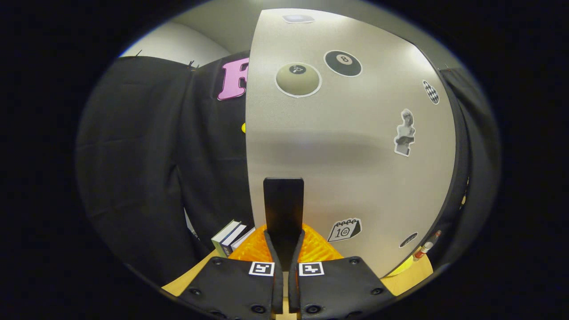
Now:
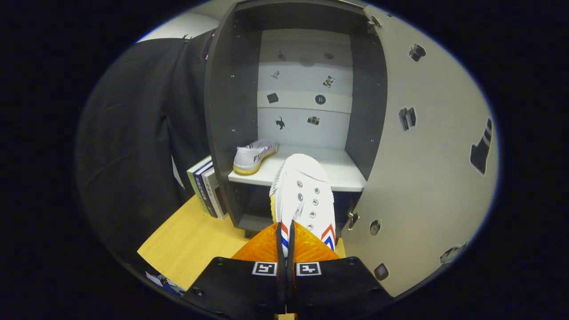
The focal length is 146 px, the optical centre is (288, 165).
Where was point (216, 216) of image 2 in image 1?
hidden
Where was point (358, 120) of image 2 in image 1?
hidden
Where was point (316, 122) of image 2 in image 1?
hidden
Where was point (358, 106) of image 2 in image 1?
hidden
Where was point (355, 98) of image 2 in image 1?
hidden
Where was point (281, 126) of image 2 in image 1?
hidden
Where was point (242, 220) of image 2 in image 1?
hidden
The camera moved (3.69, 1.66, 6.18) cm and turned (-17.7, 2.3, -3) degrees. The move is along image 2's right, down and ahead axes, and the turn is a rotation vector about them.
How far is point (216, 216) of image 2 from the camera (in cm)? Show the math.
Match in image 1: hidden, so can't triangulate
Estimated depth ≈ 51.9 cm
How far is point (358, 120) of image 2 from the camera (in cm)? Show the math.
Match in image 1: hidden, so can't triangulate
Estimated depth ≈ 39.4 cm
